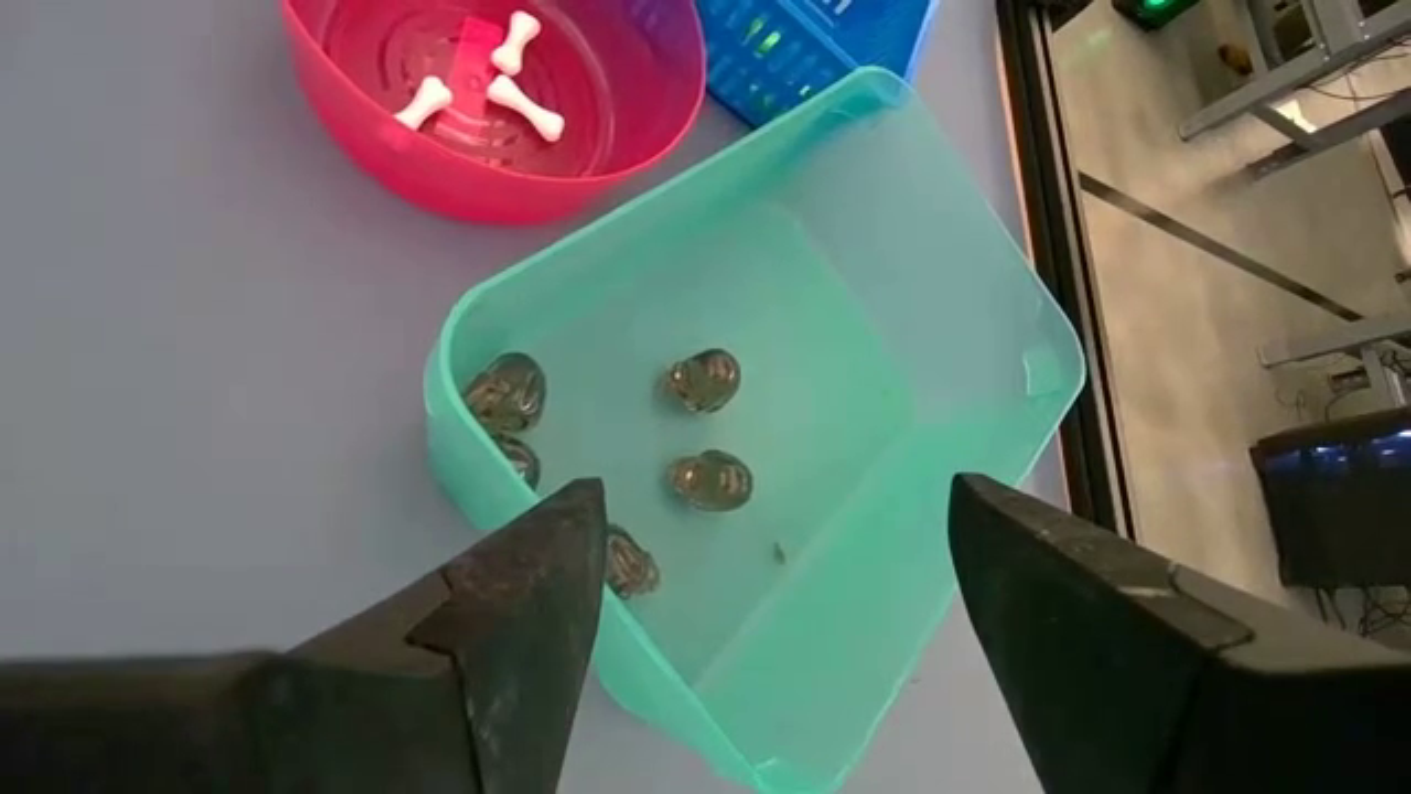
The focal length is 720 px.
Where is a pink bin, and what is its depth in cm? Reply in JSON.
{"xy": [614, 58], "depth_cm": 24.4}
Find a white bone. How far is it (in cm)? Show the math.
Position in the image: (501, 91)
Opposite edges: (492, 84), (561, 132)
Apparent size = sqrt((561 - 492)^2 + (132 - 84)^2) = 84 px
Real size: about 2.4 cm
Depth = focal length * real size / apparent size = 720 * 2.4 / 84 = 20.6 cm
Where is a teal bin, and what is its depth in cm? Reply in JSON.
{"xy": [821, 256], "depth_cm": 28.4}
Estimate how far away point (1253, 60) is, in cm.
278.2
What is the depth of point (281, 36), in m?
0.199
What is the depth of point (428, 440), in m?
0.174
